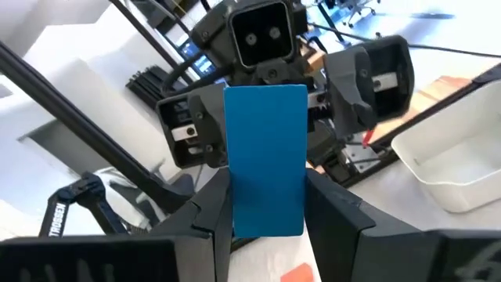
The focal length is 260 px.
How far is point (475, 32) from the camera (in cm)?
195.0
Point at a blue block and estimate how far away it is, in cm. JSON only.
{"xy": [264, 160], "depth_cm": 9.1}
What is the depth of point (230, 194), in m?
0.088
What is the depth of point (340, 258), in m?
0.072
